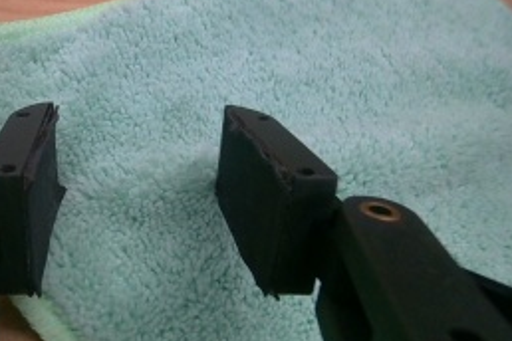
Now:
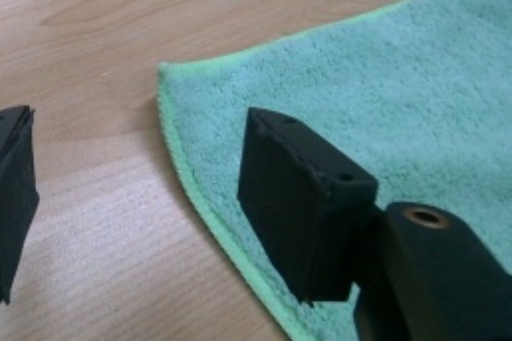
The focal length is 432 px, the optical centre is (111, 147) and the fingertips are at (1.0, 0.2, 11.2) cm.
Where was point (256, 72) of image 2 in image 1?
[100, 40]
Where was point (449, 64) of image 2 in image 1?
[354, 25]
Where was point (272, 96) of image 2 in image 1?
[122, 75]
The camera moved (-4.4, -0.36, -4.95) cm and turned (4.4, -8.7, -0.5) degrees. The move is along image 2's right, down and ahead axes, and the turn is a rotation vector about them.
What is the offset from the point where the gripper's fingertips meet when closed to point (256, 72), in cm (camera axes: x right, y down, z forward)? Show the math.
Same point in image 1: (100, 40)
Lens distortion: small
Corrected for the turn = (100, 40) rotated by (-4.4, 8.7, 0.5) degrees = (166, 74)
Parallax in x = 166 - 256 = -90 px
Pixels from centre = 166 - 111 = 55 px
Depth = (focal length * move right - pixels from centre * move ahead) / parallax = (432 * (-4.4) - 55 * (-4.95)) / (-90) = (-1900.8 - (-272.25)) / (-90) = -1628.55 / (-90) = 18.1 cm
Right of the camera = (x - centre x) * depth / focal length = (256 - 111) * 18.1 / 432 = 6.1 cm
Down from the camera = (y - centre y) * depth / focal length = (72 - 147) * 18.1 / 432 = -3.1 cm
Offset = (right, down, depth) - fingertips = (6.1, -3.1, 18.1) - (1.0, 0.2, 11.2) = (5.1, -3.3, 6.9) cm
Between the fingers? no
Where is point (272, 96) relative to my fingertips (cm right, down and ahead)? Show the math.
Same point in image 1: (122, 75)
Lens distortion: small
Corrected for the turn = (122, 75) rotated by (-4.4, 8.7, 0.5) degrees = (188, 108)
Parallax in x = 188 - 272 = -84 px
Pixels from centre = 188 - 111 = 77 px
Depth = (focal length * move right - pixels from centre * move ahead) / parallax = (432 * (-4.4) - 77 * (-4.95)) / (-84) = (-1900.8 - (-381.15)) / (-84) = -1519.65 / (-84) = 18.1 cm
Right of the camera = (x - centre x) * depth / focal length = (272 - 111) * 18.1 / 432 = 6.7 cm
Down from the camera = (y - centre y) * depth / focal length = (96 - 147) * 18.1 / 432 = -2.1 cm
Offset = (right, down, depth) - fingertips = (6.7, -2.1, 18.1) - (1.0, 0.2, 11.2) = (5.7, -2.3, 6.9) cm
Between the fingers? no
